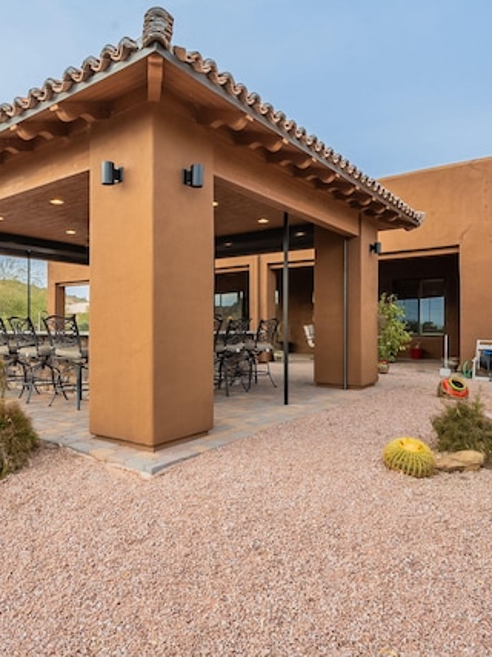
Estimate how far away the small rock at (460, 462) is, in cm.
343.7
